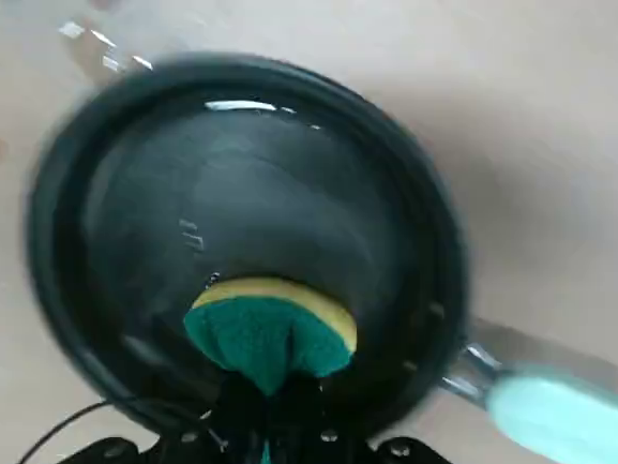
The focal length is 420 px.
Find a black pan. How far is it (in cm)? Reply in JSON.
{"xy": [214, 166], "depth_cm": 15.6}
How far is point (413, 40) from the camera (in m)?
0.134
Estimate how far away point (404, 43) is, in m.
0.135
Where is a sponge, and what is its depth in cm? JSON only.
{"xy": [267, 329], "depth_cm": 13.9}
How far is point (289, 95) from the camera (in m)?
0.133
